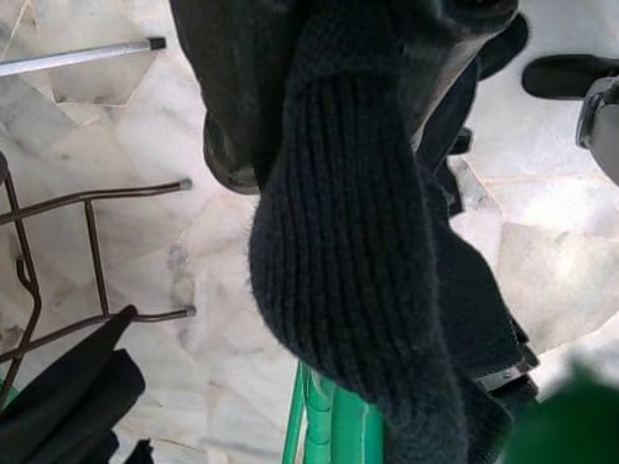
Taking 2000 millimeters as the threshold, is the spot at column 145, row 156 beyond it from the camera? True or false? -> False
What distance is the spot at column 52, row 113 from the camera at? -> 1058 millimeters
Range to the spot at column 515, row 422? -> 156 millimeters
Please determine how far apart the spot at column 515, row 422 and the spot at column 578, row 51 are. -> 739 millimeters
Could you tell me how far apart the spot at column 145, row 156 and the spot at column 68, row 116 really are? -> 200 millimeters
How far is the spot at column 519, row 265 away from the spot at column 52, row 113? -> 1026 millimeters
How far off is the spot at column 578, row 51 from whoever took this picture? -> 733 millimeters
